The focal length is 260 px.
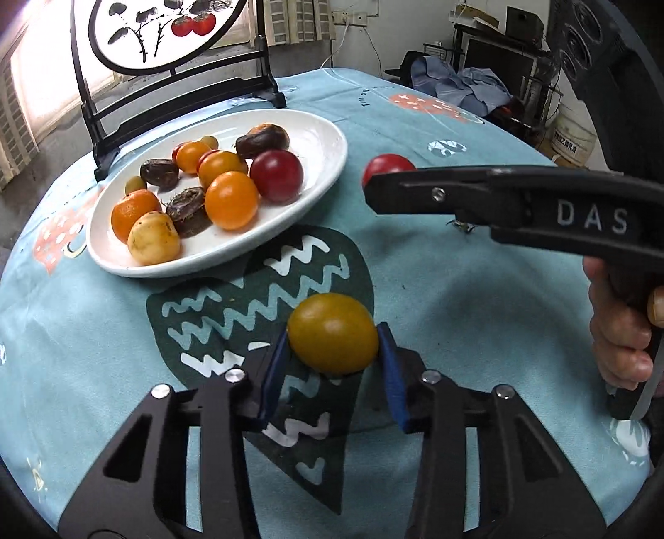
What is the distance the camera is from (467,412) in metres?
0.06

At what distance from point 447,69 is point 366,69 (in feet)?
1.34

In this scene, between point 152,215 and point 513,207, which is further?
point 152,215

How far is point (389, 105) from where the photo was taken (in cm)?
34.1

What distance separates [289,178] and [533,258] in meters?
0.20

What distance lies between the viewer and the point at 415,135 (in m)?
0.27

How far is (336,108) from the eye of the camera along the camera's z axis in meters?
0.34

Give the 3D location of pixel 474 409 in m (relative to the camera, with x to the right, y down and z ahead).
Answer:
(0.046, 0.047, 0.062)

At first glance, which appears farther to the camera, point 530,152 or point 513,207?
point 530,152

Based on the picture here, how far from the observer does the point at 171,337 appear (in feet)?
0.40

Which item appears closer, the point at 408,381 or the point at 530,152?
the point at 408,381

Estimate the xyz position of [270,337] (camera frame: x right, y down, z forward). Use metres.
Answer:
(-0.033, 0.041, 0.132)

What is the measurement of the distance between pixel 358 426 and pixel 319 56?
1.26m

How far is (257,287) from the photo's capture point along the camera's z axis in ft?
0.49

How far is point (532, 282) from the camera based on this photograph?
14.3cm

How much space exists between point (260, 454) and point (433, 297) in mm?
128

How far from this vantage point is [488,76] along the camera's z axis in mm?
820
